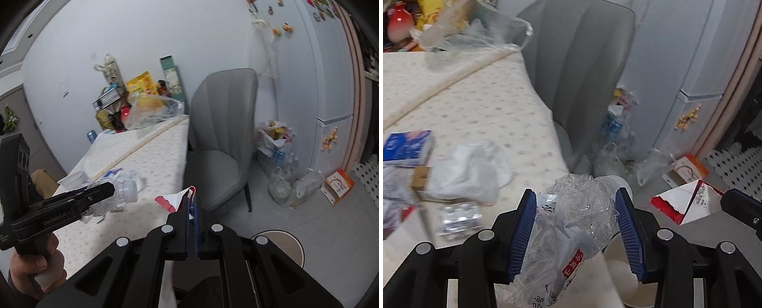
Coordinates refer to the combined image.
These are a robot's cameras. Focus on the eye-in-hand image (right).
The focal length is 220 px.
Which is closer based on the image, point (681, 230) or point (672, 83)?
point (672, 83)

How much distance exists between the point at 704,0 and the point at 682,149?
876mm

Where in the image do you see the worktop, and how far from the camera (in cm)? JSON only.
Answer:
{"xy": [489, 110], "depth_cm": 32.0}

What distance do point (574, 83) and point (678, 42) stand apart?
21.67 inches

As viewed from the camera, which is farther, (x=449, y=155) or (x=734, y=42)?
(x=734, y=42)

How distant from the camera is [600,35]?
58.6 centimetres

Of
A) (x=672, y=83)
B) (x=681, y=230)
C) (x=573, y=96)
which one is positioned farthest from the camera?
(x=681, y=230)

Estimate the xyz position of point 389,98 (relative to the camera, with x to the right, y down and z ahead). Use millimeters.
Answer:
(-347, -97, 295)

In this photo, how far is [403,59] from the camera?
0.364 metres

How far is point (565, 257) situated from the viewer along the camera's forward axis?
0.112m

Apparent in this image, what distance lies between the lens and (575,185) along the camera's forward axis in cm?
14.5

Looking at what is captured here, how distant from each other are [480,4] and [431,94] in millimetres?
249

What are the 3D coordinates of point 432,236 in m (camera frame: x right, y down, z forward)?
(-0.137, 0.083, 0.172)

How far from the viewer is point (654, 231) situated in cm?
8.4

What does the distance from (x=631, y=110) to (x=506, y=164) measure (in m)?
1.076

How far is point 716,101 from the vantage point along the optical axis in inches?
40.93

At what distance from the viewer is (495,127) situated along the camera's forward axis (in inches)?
11.62

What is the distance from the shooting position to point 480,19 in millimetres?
463
